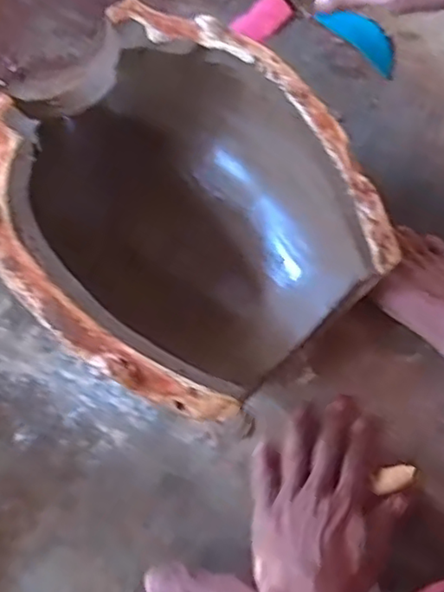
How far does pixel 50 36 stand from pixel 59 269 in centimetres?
38.2

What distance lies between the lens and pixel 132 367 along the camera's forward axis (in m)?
0.458

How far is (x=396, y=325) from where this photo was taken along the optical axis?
58.6 centimetres

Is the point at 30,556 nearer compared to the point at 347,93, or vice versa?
the point at 30,556

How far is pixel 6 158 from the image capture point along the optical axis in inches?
19.71

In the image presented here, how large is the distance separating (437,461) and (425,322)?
0.410ft

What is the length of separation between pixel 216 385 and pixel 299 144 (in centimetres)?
22.3

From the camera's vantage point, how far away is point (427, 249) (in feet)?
1.944

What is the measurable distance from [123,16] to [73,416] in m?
0.370

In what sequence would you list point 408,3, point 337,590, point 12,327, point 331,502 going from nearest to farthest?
point 408,3, point 337,590, point 331,502, point 12,327

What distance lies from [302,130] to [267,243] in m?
0.108

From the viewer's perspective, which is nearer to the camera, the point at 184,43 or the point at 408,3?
the point at 408,3

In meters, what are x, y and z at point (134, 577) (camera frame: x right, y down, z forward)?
(-0.074, 0.237, 0.529)

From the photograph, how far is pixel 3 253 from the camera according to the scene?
483 millimetres

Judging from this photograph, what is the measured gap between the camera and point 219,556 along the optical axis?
523 mm

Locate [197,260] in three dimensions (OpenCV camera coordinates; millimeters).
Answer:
(-22, -34, 563)

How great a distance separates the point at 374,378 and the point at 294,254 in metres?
0.144

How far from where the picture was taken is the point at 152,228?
560 mm

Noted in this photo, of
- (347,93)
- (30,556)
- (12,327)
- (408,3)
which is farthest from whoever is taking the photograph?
(347,93)

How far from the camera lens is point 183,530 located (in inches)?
21.16

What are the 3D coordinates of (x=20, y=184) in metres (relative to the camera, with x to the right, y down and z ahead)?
(-0.169, -0.094, 0.503)

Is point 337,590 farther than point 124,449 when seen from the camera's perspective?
No

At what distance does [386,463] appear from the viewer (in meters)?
0.552
